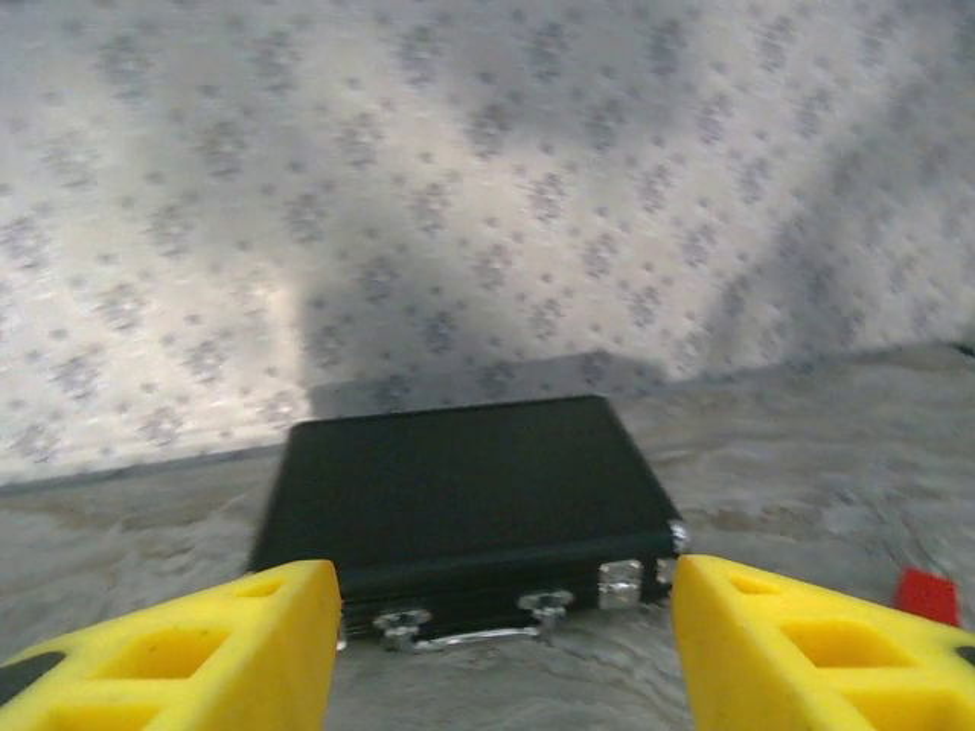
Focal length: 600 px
Query: How far must I translate sideways so my jaws align with the black case near [451, 513]?
(A) right 4cm
(B) left 4cm
Result: B
Query: How far must I translate sideways so my jaws align with the red block near [925, 594]?
(A) right 28cm
(B) left 28cm
Result: A
Query: Robot, how far forward along the gripper's pointing direction is the black case near [451, 513] from your fingertips?
(A) 44cm
(B) 27cm
Result: B
Query: How far do you have to raise or lower the gripper, in its own frame, to point straight at the red block near [925, 594]?
(A) down 23cm
(B) up 23cm
Result: A
Query: if the hand moves 39cm straight ahead, does it still fall short of the red block near [925, 594]
(A) No
(B) Yes
Result: A
